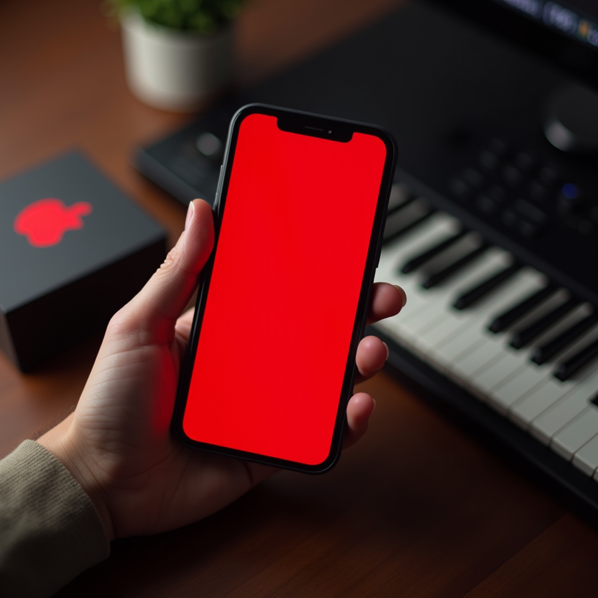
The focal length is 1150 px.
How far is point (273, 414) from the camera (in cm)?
54.0
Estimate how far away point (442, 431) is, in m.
0.58
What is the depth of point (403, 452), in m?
0.58
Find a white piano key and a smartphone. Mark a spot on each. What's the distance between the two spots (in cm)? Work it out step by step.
White piano key: at (539, 400), depth ≈ 57.5 cm
Smartphone: at (287, 289), depth ≈ 54.3 cm
Difference across the image ≈ 13.7 cm
Depth difference = 57.5 - 54.3 = 3.2 cm
Total distance = √(difference across the image² + depth difference²) = √(13.7² + 3.2²) = 14.1 cm
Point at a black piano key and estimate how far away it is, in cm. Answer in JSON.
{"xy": [520, 309], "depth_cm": 61.5}
